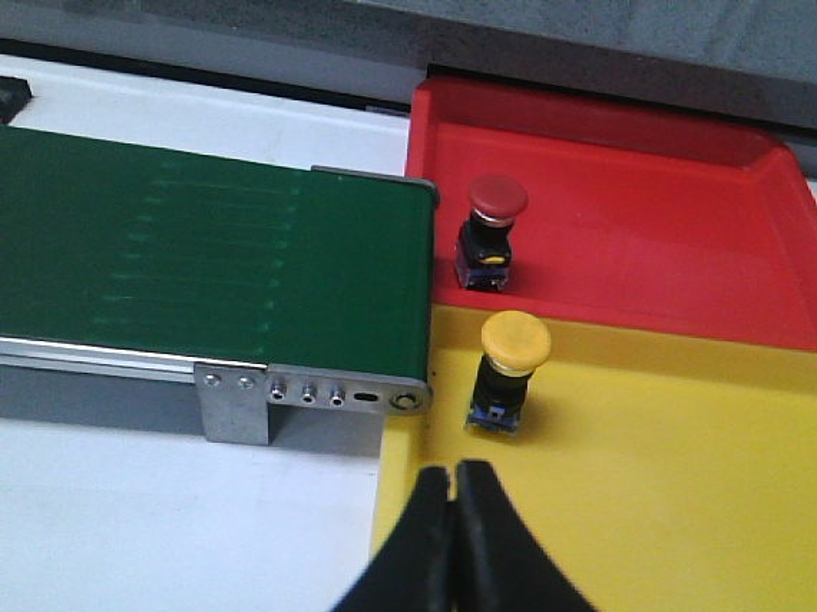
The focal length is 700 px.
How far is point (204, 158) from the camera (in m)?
0.42
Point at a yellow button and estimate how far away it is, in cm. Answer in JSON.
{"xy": [513, 336], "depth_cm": 36.3}
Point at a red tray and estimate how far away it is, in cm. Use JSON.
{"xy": [667, 222], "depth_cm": 56.6}
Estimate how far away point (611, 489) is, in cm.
40.2
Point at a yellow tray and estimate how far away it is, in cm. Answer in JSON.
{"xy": [721, 490], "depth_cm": 41.2}
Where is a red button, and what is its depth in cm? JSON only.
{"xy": [498, 197], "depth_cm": 43.3}
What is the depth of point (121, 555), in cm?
33.7
